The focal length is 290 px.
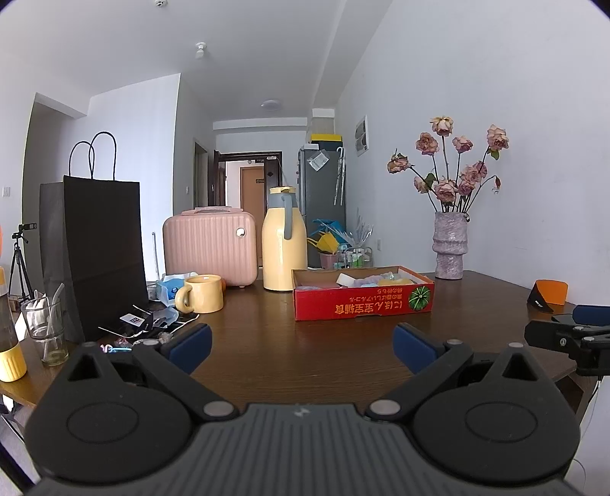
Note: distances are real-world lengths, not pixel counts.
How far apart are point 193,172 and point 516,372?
4102 millimetres

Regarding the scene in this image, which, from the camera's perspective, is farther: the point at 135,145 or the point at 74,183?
the point at 135,145

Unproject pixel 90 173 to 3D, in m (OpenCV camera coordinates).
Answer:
(-2.602, -0.983, 2.664)

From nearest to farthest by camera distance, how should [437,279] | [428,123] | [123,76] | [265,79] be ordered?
[437,279], [428,123], [123,76], [265,79]

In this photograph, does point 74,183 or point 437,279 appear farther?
point 437,279

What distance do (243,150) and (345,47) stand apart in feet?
10.064

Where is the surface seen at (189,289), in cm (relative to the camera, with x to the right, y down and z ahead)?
(-26.9, 8.4, 63.5)

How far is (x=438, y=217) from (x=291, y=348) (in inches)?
29.64

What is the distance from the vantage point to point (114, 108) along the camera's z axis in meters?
2.597

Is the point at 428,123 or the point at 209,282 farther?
the point at 428,123

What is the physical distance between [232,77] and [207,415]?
374.4 centimetres

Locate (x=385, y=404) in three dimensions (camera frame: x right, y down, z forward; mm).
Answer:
(19, 36, 59)

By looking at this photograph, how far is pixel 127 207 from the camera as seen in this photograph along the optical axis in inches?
22.92

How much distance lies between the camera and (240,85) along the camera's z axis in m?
3.193

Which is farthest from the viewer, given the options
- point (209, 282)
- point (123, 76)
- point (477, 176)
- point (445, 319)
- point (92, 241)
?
point (123, 76)

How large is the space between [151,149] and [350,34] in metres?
2.405

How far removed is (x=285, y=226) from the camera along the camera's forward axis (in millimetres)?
800

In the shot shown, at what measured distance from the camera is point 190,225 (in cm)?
83.5

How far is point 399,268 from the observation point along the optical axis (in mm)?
829

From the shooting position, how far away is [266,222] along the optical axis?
0.861m

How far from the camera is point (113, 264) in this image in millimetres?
530

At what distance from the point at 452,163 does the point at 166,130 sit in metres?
2.895

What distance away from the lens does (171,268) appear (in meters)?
0.842
